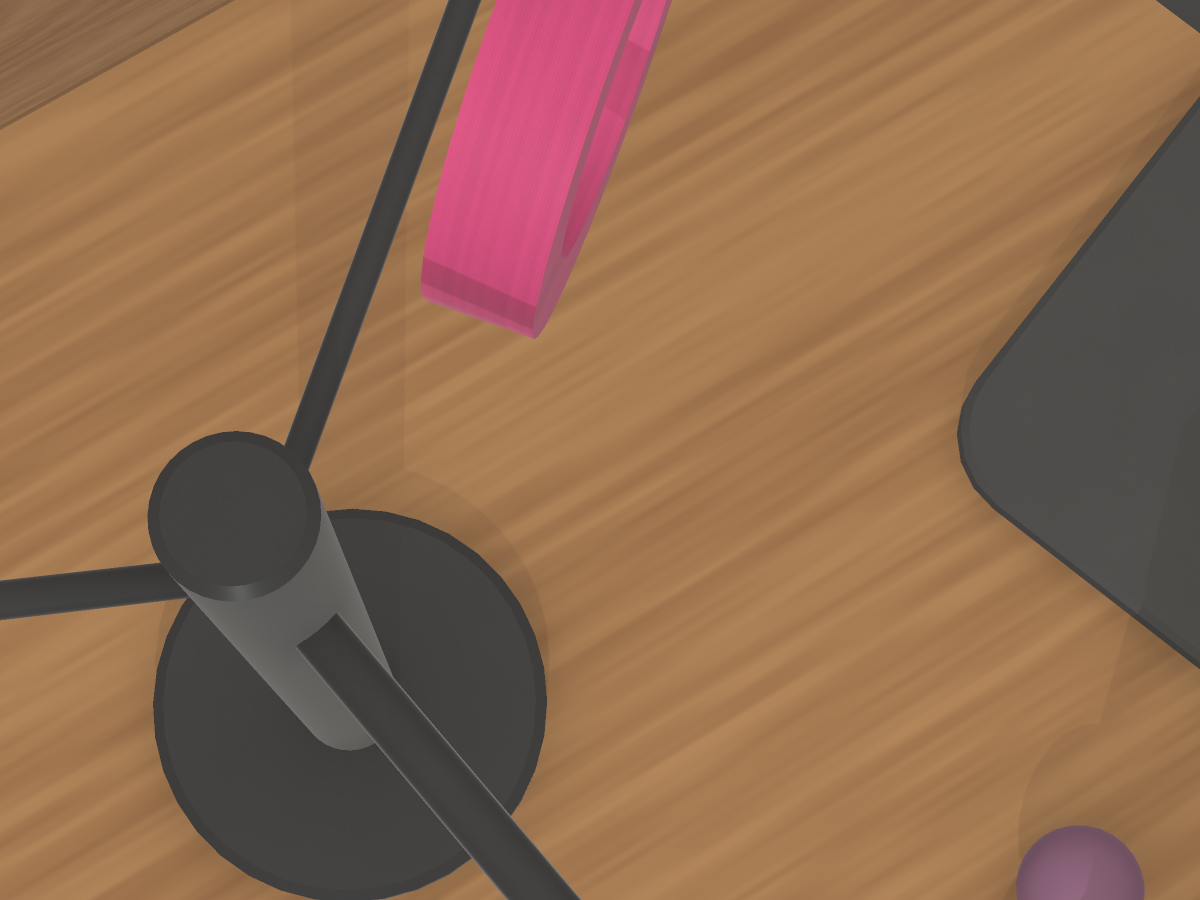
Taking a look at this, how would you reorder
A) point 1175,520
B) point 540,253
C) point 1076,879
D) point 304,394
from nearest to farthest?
point 304,394
point 540,253
point 1076,879
point 1175,520

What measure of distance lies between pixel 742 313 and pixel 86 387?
18.3 centimetres

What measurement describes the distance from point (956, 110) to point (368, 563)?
0.212 m

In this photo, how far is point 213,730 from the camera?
2.171 ft

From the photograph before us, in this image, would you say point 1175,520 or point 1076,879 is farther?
point 1175,520

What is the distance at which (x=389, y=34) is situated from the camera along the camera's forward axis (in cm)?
71.5

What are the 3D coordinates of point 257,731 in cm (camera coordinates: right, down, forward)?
(-9.0, 7.4, 66.2)

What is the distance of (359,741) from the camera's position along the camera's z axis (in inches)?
25.23

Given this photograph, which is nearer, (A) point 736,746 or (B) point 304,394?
(B) point 304,394

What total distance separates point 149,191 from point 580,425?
138 millimetres

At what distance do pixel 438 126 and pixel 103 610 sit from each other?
6.47 inches

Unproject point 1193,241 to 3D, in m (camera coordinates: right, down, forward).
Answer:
(0.166, -0.058, 0.702)

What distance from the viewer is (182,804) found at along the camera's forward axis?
66.0 centimetres

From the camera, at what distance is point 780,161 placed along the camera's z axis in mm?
713

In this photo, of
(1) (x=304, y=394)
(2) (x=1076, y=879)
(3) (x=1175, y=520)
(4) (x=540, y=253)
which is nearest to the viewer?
(1) (x=304, y=394)

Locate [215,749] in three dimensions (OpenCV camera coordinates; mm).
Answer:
(-101, 79, 661)

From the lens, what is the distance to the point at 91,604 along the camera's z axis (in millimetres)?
414

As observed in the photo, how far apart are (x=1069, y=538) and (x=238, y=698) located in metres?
0.228

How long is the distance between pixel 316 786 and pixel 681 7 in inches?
9.61

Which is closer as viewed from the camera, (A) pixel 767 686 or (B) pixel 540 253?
(B) pixel 540 253

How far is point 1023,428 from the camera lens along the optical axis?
0.690 metres

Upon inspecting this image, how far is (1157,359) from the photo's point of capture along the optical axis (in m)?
0.695

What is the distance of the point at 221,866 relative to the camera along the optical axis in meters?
0.669
